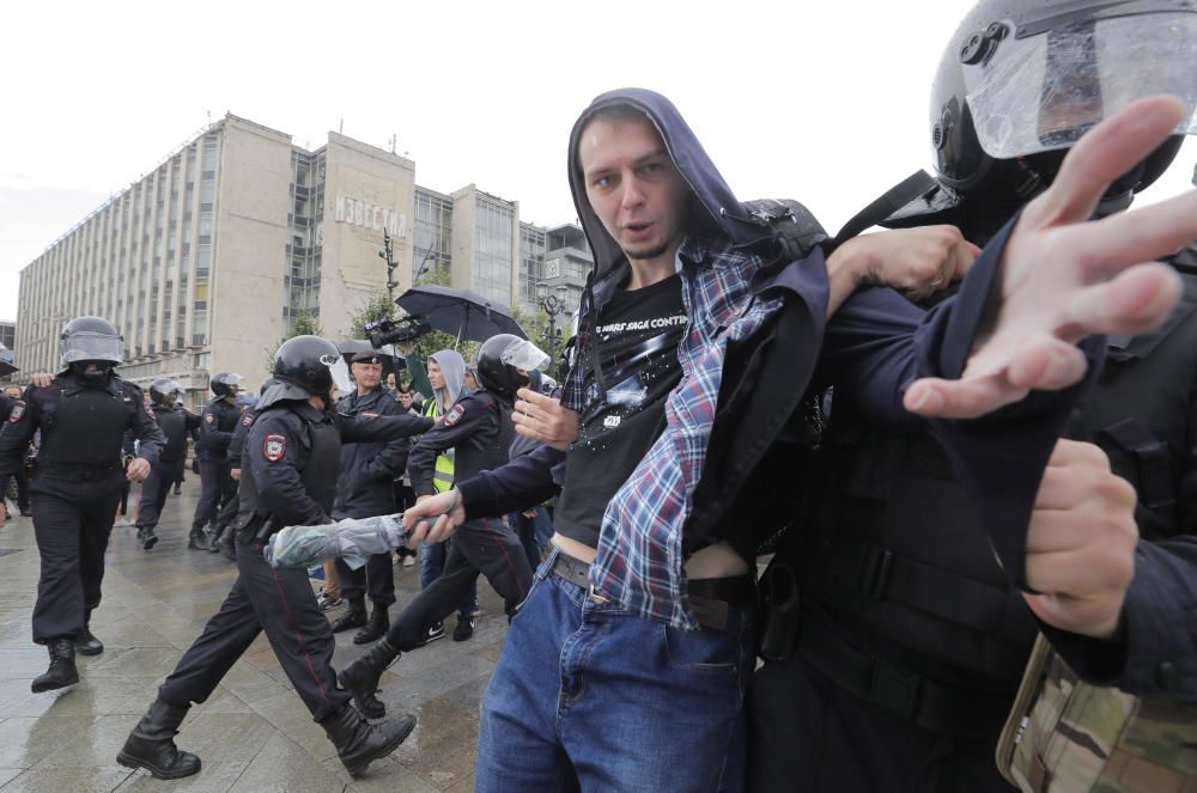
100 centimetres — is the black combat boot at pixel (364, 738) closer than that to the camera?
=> No.
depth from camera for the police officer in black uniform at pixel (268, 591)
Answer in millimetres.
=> Its depth is about 2538 millimetres.
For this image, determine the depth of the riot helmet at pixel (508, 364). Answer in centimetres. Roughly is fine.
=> Estimated at 358 centimetres.
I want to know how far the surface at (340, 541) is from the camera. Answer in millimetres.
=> 1682 millimetres, roughly.
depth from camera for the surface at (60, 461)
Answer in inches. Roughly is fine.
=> Estimated at 134 inches.
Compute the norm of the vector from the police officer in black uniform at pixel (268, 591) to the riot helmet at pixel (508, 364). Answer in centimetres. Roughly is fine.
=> Looks like 151 centimetres.
